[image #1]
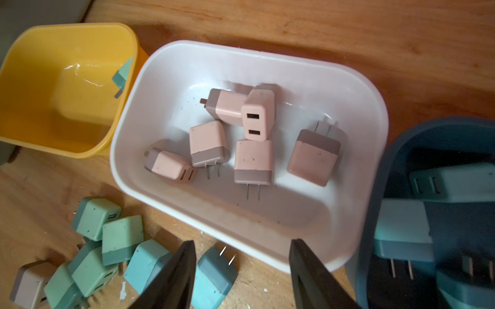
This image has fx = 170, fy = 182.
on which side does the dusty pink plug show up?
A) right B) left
B
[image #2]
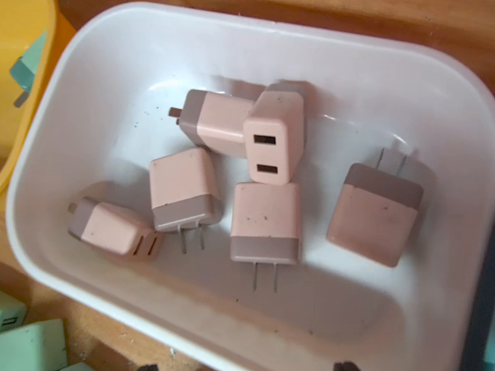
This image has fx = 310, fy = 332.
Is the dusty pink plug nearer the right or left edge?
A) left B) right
A
